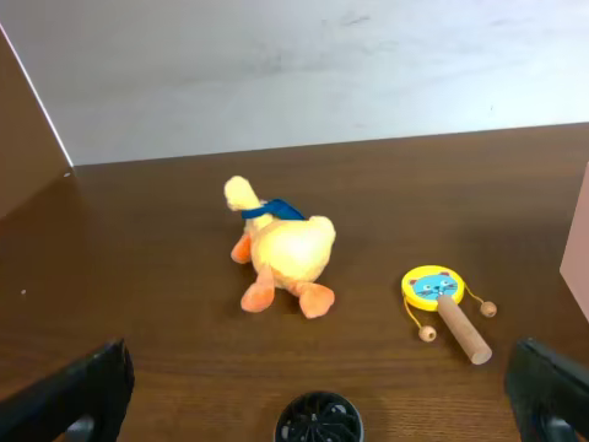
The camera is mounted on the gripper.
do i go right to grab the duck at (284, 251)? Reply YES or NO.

NO

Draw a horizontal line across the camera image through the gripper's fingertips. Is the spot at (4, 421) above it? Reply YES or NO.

NO.

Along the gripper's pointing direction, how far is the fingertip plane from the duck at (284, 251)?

For the fingertips to be even with the duck at (284, 251), the arm must advance 0.22 metres.

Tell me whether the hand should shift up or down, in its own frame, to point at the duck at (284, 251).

To aim directly at the duck at (284, 251), the end effector must shift, in its own frame, down.

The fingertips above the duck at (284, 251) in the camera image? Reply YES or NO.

NO.

